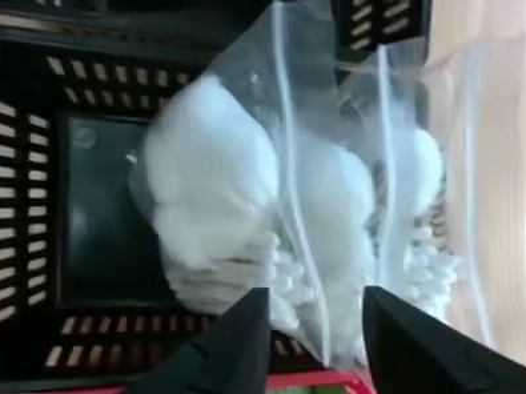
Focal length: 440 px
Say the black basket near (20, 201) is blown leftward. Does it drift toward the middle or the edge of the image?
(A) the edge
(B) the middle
A
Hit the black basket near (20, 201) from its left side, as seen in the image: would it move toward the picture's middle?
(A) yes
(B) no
A
